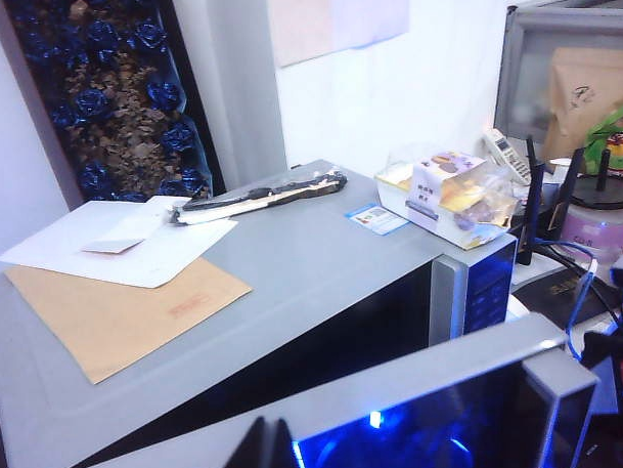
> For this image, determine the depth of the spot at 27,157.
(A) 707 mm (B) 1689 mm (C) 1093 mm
(A)
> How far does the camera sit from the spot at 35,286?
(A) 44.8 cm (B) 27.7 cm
(A)
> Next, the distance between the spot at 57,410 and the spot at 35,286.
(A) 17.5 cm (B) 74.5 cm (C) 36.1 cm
(A)
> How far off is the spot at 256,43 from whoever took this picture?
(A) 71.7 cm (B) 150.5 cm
(A)
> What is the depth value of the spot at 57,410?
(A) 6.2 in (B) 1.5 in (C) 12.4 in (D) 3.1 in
(C)
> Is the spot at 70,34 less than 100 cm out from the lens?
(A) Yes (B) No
(A)
